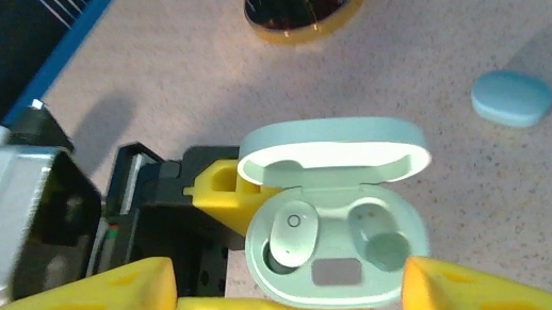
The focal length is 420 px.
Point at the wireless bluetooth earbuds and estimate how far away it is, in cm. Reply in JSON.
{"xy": [293, 235], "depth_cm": 13.6}
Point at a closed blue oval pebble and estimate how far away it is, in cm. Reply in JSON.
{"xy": [512, 97], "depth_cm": 33.3}
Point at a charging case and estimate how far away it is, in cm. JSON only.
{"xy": [339, 264], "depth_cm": 13.2}
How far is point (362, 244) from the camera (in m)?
0.136
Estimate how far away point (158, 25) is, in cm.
62.3
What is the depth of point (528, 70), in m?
0.368
